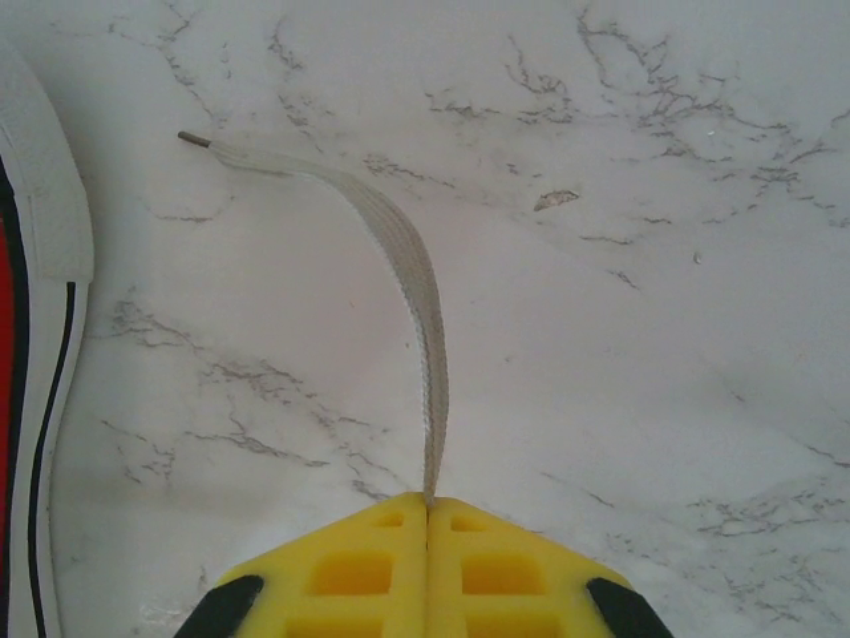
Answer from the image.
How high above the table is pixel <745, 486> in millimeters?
0
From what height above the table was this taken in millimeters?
168
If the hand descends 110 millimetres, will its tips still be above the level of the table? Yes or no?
no
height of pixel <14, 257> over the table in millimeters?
34
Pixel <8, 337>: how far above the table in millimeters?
34
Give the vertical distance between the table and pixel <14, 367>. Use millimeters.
32
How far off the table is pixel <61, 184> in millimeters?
24
